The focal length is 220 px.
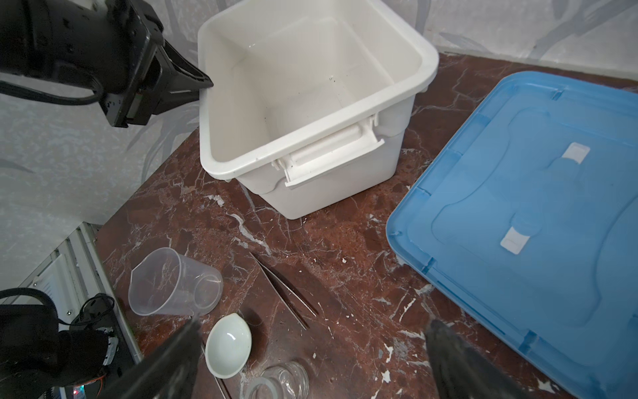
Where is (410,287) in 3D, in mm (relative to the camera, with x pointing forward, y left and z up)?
(277, -123, -99)

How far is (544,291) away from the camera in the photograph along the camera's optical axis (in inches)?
9.21

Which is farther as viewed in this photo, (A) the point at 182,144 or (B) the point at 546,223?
(A) the point at 182,144

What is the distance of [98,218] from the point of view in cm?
55.1

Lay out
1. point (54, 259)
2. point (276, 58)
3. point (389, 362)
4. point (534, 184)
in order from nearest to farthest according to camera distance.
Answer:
1. point (389, 362)
2. point (534, 184)
3. point (276, 58)
4. point (54, 259)

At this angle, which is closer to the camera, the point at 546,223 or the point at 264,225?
the point at 546,223

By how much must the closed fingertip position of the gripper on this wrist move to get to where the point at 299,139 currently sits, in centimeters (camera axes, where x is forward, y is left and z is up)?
(10.9, 0.9, 10.2)

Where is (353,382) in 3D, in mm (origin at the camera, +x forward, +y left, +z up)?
(253, -48, -192)

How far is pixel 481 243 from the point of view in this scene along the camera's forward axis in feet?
0.883

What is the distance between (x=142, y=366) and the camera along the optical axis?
69mm

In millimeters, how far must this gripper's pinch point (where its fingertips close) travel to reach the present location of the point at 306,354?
225

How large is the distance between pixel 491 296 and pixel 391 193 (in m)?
0.160

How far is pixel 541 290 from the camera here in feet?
0.771

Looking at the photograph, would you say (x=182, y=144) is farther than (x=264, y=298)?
Yes

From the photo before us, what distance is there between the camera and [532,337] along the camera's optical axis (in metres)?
0.222

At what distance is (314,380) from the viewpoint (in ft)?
0.871

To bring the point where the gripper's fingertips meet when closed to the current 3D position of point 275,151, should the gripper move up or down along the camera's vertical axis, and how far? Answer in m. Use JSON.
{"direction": "up", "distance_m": 0.092}

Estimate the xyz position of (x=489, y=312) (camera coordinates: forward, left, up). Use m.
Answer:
(0.239, -0.191, -0.111)

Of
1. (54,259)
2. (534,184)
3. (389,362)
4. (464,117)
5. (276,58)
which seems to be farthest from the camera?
(54,259)

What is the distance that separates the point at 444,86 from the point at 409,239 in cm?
27.5

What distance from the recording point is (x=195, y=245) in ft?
1.325

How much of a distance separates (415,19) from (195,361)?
0.610 metres

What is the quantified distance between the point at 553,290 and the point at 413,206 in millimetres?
156

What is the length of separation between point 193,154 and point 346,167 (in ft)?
1.323

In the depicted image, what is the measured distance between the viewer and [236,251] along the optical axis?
0.373 m

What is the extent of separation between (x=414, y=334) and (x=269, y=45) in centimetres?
46.4

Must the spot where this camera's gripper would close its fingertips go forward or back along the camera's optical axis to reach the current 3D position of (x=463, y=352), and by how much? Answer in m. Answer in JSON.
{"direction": "back", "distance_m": 0.022}
